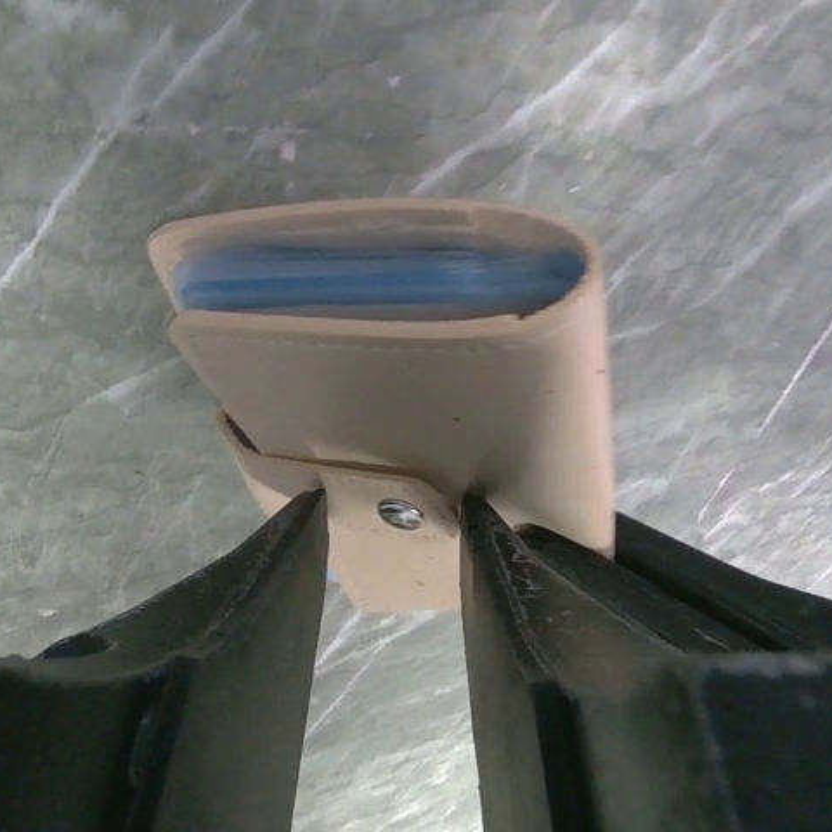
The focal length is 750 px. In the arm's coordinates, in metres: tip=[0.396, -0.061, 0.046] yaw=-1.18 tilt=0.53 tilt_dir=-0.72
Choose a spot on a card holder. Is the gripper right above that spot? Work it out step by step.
Card holder: pixel (396, 406)
Spot straight below the gripper: (392, 508)
Gap right in the picture ≈ -0.003 m
Gap up in the picture ≈ 0.032 m
Picture right, in the arm's axes = (cos(yaw), sin(yaw)) = (cos(-1.18), sin(-1.18)) = (0.381, -0.925)
Picture up, in the arm's axes = (-sin(yaw), cos(yaw)) = (0.925, 0.381)
Move = gap right × picture right + gap up × picture up = -0.003 × (0.381, -0.925) + 0.032 × (0.925, 0.381) = (0.028, 0.015) m
Target = tip + move = (0.396, -0.061) + (0.028, 0.015) = (0.424, -0.046) m
Distance to move = √(0.028² + 0.015²) = 0.032 m
Lined up (within 0.02 m)? 0.032 ≥ 0.02, so no
